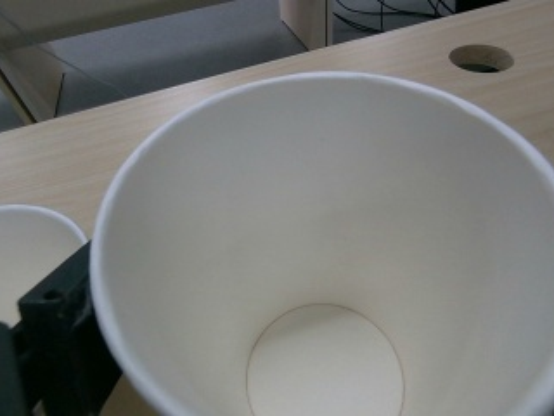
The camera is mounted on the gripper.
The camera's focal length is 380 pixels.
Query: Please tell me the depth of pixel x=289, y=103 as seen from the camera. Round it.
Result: 0.10 m
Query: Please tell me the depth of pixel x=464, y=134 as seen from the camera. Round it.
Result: 0.08 m
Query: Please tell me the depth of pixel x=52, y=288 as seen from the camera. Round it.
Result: 0.06 m
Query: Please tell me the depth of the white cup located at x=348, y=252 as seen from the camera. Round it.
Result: 0.13 m
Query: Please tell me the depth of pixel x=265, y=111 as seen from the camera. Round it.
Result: 0.10 m
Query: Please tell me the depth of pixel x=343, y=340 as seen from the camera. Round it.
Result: 0.14 m
